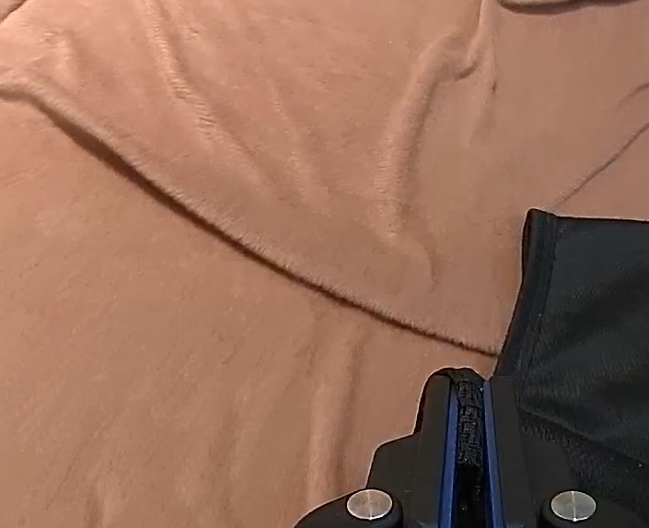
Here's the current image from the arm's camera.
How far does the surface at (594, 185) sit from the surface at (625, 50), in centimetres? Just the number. 13.1
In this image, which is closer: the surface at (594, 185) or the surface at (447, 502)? surface at (447, 502)
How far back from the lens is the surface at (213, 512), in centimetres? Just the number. 16.2
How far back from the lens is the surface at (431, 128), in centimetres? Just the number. 24.9
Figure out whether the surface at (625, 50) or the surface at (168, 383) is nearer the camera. surface at (168, 383)
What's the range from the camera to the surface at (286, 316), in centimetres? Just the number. 19.7
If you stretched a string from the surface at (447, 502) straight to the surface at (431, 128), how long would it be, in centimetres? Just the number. 19.8
